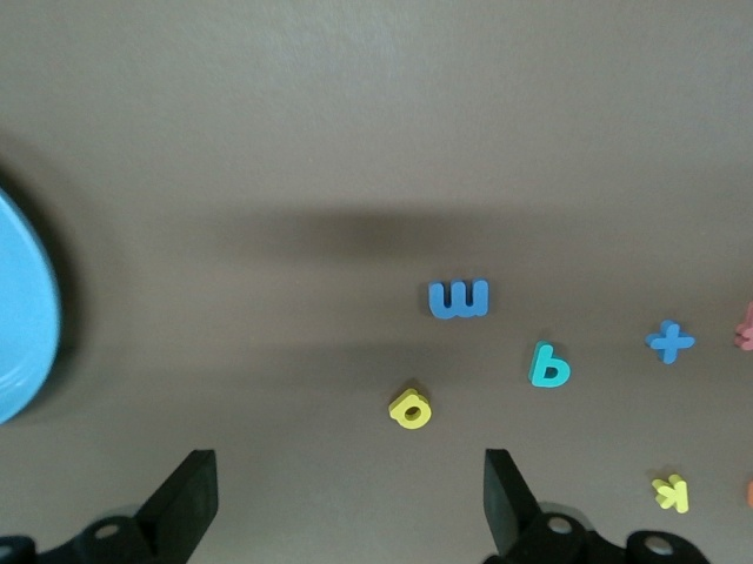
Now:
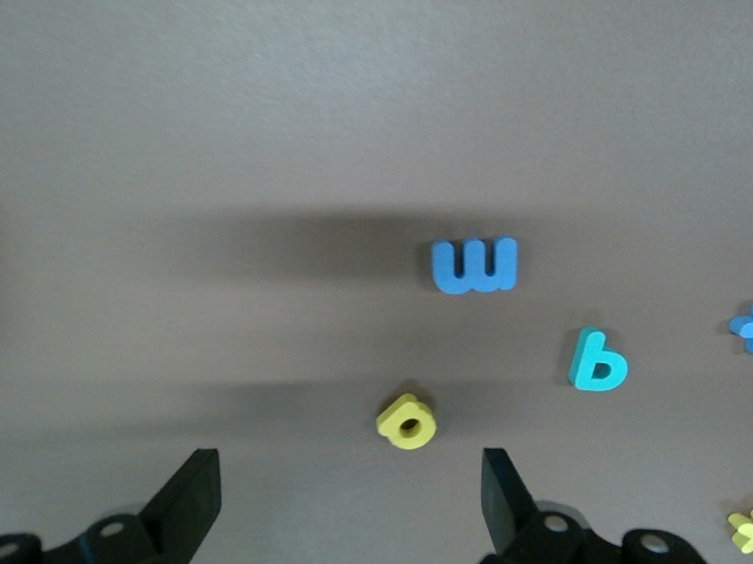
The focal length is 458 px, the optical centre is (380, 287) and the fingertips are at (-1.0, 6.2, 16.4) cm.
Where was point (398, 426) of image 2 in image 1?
[404, 412]
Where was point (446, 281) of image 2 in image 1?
[438, 310]
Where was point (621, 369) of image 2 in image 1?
[565, 371]
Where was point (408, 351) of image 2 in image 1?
[411, 358]
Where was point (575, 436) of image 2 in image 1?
[533, 420]
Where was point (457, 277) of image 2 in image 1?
[446, 307]
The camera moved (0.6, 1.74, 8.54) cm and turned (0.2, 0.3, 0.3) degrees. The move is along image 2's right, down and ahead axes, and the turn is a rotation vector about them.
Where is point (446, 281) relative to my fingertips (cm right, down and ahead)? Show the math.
Match in image 1: (438, 310)
Lens distortion: small
Corrected for the turn = (438, 310) rotated by (-0.2, -0.3, -0.3) degrees = (436, 311)
Parallax in y = 311 - 281 = 30 px
Pixels from centre = 311 - 287 = 24 px
Depth = (focal length × move down - pixels from centre × move ahead) / parallax = (458 × 1.74 - 24 × 8.54) / 30 = (796.92 - 204.96) / 30 = 591.96 / 30 = 19.7 cm
Right of the camera = (x - centre x) × depth / focal length = (446 - 380) × 19.7 / 458 = 2.8 cm
Down from the camera = (y - centre y) × depth / focal length = (281 - 287) × 19.7 / 458 = -0.3 cm
From the fingertips = (right, down, depth) - fingertips = (2.8, -0.3, 19.7) - (-1.0, 6.2, 16.4) = (3.8, -6.5, 3.3) cm
Between the fingers? no
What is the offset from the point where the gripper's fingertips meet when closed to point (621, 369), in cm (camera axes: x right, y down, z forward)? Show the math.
Match in image 1: (565, 371)
Lens distortion: small
Corrected for the turn = (565, 371) rotated by (-0.2, -0.3, -0.3) degrees = (563, 372)
Parallax in x = 563 - 621 = -58 px
Pixels from centre = 563 - 380 = 183 px
Depth = (focal length × move right - pixels from centre × move ahead) / parallax = (458 × 0.6 - 183 × 8.54) / (-58) = (274.8 - 1562.82) / (-58) = -1288.02 / (-58) = 22.2 cm
Right of the camera ≈ 11.9 cm
Down from the camera ≈ 4.0 cm
From the fingertips = (right, down, depth) - fingertips = (11.9, 4.0, 22.2) - (-1.0, 6.2, 16.4) = (12.9, -2.2, 5.8) cm
Between the fingers? no
